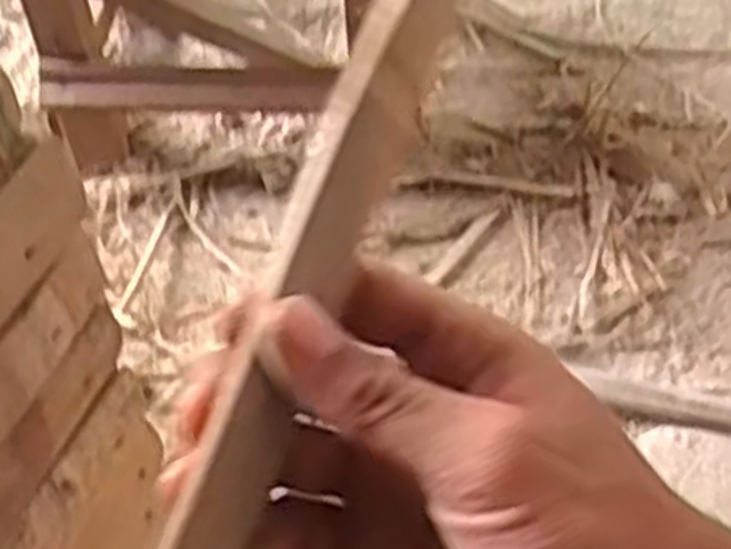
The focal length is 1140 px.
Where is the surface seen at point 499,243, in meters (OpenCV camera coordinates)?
(0.110, -0.026, 0.924)

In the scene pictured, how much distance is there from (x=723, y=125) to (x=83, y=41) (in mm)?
551

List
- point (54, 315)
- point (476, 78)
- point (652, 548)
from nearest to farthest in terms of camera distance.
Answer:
point (652, 548) < point (54, 315) < point (476, 78)

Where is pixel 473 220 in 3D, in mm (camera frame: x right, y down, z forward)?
(90, -45, 940)

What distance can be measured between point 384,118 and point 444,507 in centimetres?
9.6

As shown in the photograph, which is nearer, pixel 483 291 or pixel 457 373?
pixel 457 373

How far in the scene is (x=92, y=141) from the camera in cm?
100.2

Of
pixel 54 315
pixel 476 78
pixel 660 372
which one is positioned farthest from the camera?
pixel 476 78

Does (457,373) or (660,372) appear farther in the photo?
(660,372)

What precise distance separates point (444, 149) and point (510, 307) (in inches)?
7.09

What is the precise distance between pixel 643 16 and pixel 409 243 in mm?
380

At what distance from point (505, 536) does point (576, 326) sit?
0.629 meters

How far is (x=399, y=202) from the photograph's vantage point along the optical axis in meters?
0.955

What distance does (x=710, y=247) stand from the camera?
91.6 cm

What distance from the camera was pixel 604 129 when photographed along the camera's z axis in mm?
981

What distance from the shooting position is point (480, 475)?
9.73 inches

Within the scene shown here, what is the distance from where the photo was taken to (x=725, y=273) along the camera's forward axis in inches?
35.40

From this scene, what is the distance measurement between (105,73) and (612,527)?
0.754 m

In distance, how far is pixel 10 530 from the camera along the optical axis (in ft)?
1.205

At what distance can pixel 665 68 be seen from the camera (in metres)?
1.059

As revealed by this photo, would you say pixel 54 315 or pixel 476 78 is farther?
pixel 476 78

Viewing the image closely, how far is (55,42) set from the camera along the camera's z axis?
2.986 ft

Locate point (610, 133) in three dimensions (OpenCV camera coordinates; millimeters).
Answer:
(214, -123, 980)
